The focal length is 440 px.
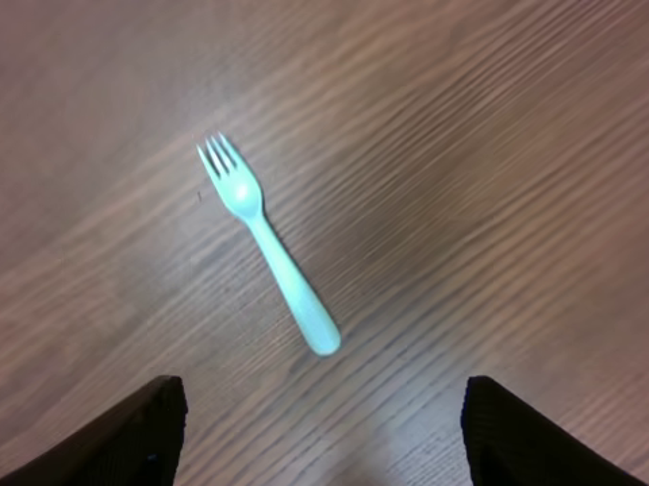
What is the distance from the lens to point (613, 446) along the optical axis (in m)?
0.32

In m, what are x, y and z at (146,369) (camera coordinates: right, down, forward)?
(-0.120, 0.086, 0.294)

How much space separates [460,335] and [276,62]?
21.9 centimetres

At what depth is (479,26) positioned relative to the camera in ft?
0.93

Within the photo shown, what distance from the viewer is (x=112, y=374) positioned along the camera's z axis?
0.963 ft

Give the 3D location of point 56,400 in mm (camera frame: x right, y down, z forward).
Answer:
(-183, 107, 293)

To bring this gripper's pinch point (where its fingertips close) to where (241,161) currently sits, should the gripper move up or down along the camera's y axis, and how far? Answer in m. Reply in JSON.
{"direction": "up", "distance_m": 0.087}

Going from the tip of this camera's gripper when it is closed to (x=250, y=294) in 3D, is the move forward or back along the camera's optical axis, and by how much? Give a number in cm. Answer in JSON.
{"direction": "forward", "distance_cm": 19.8}

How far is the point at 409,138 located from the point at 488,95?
59 mm

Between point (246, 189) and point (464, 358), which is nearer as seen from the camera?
point (246, 189)

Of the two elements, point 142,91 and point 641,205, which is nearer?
point 142,91

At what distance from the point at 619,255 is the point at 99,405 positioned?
14.63 inches

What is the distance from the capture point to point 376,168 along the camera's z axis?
0.945 feet

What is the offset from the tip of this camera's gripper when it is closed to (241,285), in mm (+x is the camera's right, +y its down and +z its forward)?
(-53, -6, 197)

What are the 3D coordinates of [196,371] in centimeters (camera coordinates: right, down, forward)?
(-8.7, 8.8, 29.6)

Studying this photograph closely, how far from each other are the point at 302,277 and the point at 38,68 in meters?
0.21

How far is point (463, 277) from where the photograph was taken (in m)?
0.30

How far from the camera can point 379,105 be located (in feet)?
0.93

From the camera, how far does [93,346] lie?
291mm

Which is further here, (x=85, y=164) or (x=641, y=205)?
(x=641, y=205)

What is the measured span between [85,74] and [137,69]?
1.29 inches

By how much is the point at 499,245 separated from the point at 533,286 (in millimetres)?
38

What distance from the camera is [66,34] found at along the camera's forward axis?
26.9 centimetres

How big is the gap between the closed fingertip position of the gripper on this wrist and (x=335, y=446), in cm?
23.8

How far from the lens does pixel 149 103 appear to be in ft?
0.91
